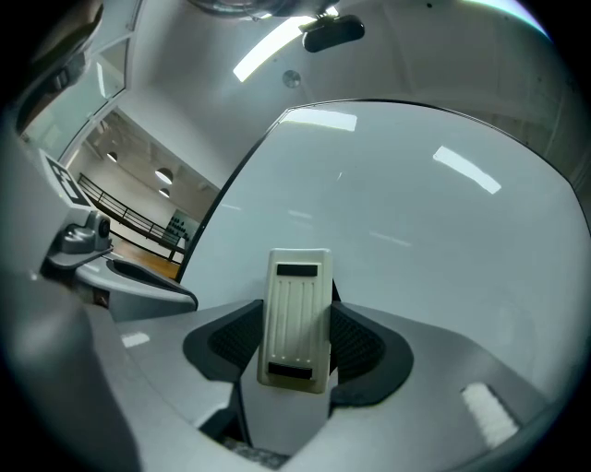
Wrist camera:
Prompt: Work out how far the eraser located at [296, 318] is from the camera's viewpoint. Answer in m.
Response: 0.093m

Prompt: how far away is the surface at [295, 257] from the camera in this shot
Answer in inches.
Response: 4.1in

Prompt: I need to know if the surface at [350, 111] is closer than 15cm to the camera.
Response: no

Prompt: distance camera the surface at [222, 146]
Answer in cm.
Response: 204.3cm

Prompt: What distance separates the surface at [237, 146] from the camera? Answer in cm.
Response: 207.2cm

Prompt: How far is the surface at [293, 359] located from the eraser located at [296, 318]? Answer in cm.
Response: 3.3cm

